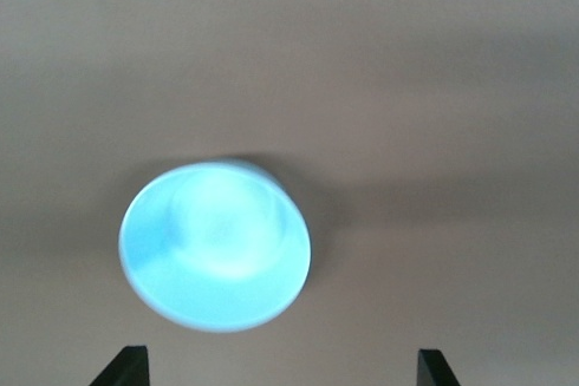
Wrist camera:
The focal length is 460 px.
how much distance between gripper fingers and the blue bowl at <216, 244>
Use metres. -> 0.185 m
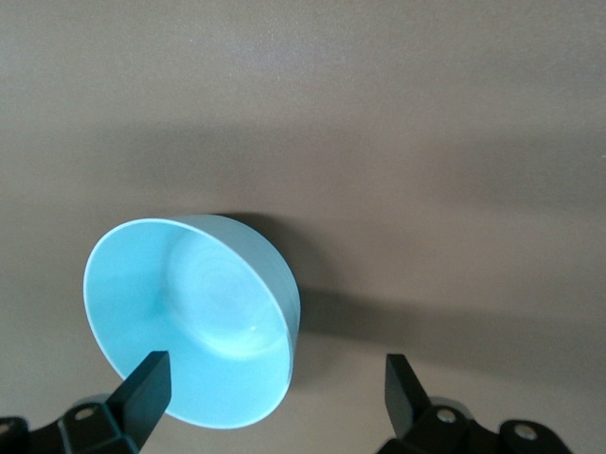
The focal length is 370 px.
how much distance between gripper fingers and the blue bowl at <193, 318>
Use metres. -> 0.092 m
